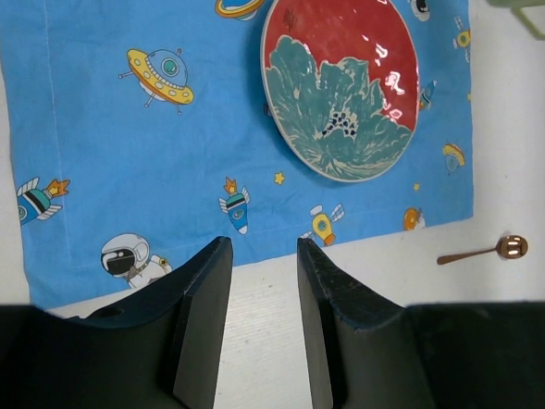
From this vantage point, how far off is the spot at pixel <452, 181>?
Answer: 19.9 inches or so.
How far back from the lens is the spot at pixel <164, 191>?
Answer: 11.6 inches.
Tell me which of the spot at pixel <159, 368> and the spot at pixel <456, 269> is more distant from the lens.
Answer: The spot at pixel <456, 269>, it's more distant.
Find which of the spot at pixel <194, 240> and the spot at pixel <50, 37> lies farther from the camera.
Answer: I think the spot at pixel <194, 240>.
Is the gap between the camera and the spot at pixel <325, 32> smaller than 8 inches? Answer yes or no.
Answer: no
